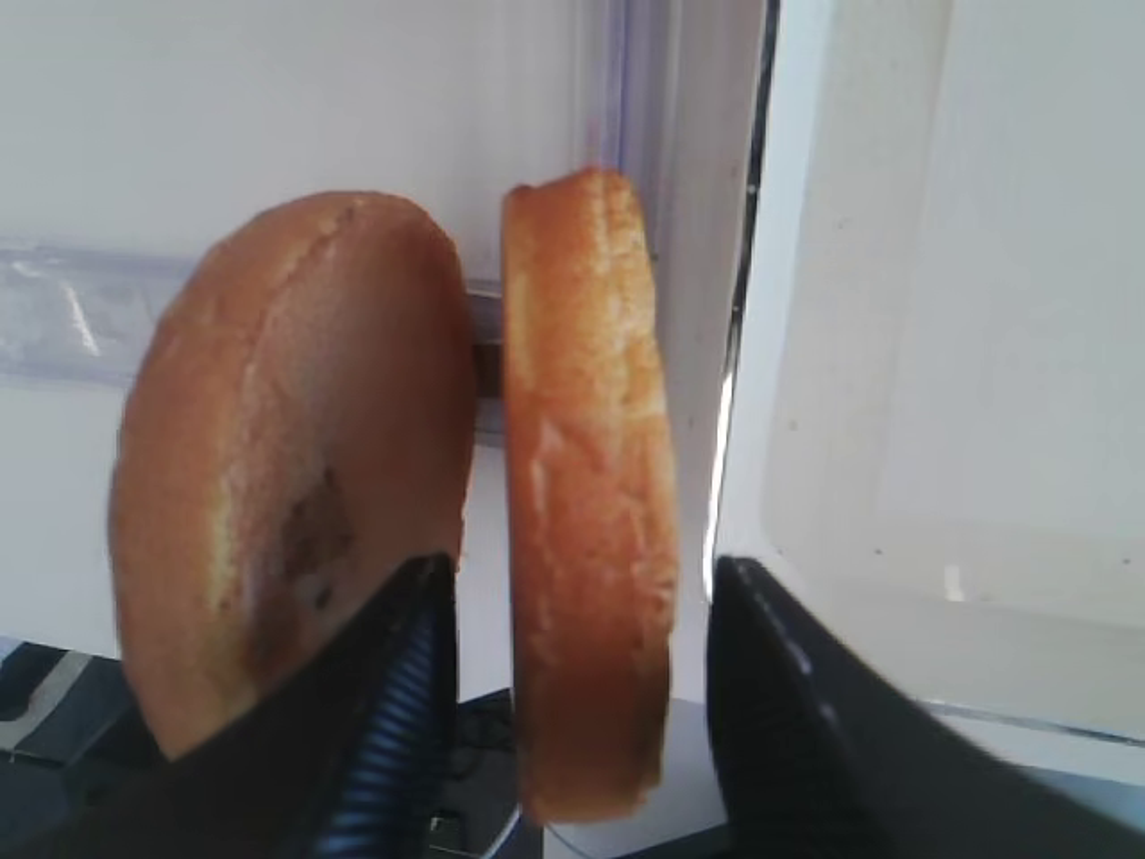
[request] Quick check: width of the golden-brown bun slice at pixel (585, 416), in mm?
[reply] It's about 18 mm across.
[request] Work out how far the golden-brown bun slice at pixel (585, 416) is from the camera's viewpoint. Answer in mm.
[reply] About 94 mm.
[request] What's the physical length of the golden-brown bun slice at pixel (585, 416), in mm?
[reply] About 82 mm, I think.
